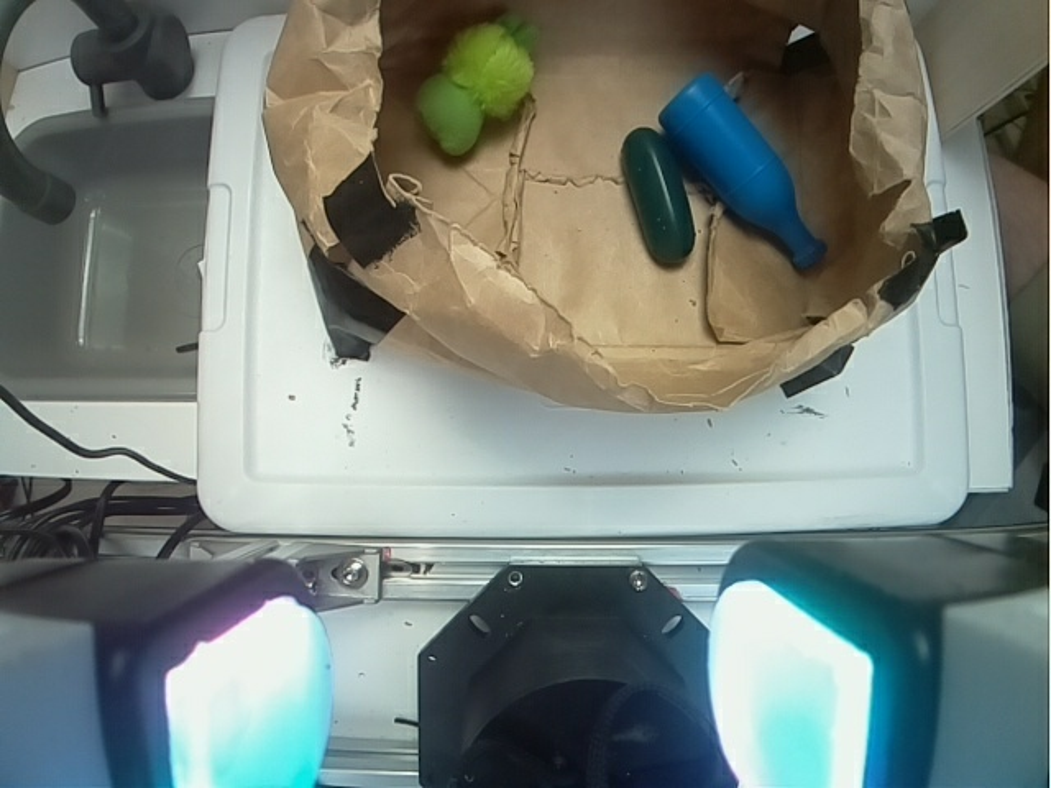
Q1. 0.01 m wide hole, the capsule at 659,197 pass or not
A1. no

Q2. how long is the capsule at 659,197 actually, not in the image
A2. about 0.07 m

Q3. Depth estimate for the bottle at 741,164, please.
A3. about 0.26 m

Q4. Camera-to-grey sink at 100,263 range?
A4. about 0.38 m

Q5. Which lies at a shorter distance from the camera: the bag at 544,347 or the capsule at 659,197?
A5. the bag

